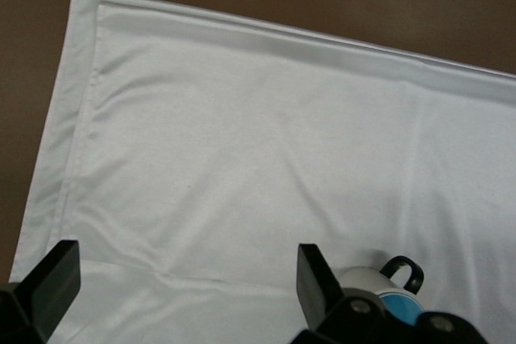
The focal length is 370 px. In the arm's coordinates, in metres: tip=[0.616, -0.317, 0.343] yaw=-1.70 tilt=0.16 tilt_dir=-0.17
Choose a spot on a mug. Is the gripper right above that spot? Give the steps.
Mug: pixel (361, 280)
Spot straight below the gripper: (204, 185)
Gap right in the picture ~ 0.194 m
Gap up in the picture ~ -0.117 m
Picture right, in the arm's axes = (cos(yaw), sin(yaw)) = (cos(-1.70), sin(-1.70)) = (-0.129, -0.992)
Picture up, in the arm's axes = (-sin(yaw), cos(yaw)) = (0.992, -0.129)
Move = gap right * picture right + gap up * picture up = 0.194 * (-0.129, -0.992) + (-0.117) * (0.992, -0.129) = (-0.141, -0.177) m
Goal = tip + move = (0.616, -0.317) + (-0.141, -0.177) = (0.475, -0.494) m
Distance to move = sqrt((-0.141)**2 + (-0.177)**2) = 0.226 m
Lined up (within 0.02 m)? 0.226 >= 0.02, so no
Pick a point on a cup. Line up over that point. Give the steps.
Cup: pixel (403, 306)
Spot straight below the gripper: (204, 185)
Gap right in the picture ~ 0.216 m
Gap up in the picture ~ -0.125 m
Picture right, in the arm's axes = (cos(yaw), sin(yaw)) = (cos(-1.70), sin(-1.70)) = (-0.129, -0.992)
Picture up, in the arm's axes = (-sin(yaw), cos(yaw)) = (0.992, -0.129)
Move = gap right * picture right + gap up * picture up = 0.216 * (-0.129, -0.992) + (-0.125) * (0.992, -0.129) = (-0.152, -0.198) m
Goal = tip + move = (0.616, -0.317) + (-0.152, -0.198) = (0.464, -0.515) m
Distance to move = sqrt((-0.152)**2 + (-0.198)**2) = 0.250 m
Lined up before the move (within 0.02 m)? 0.250 >= 0.02, so no
